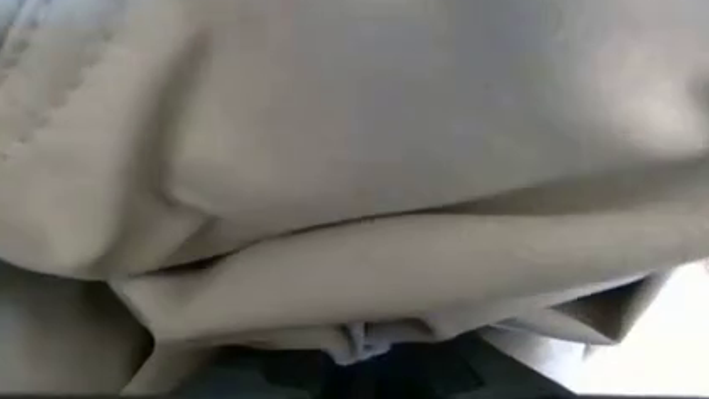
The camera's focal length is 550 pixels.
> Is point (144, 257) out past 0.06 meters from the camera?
yes
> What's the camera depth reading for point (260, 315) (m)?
~0.075 meters
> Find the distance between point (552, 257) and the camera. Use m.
~0.079 meters
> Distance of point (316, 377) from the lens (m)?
~0.063 meters
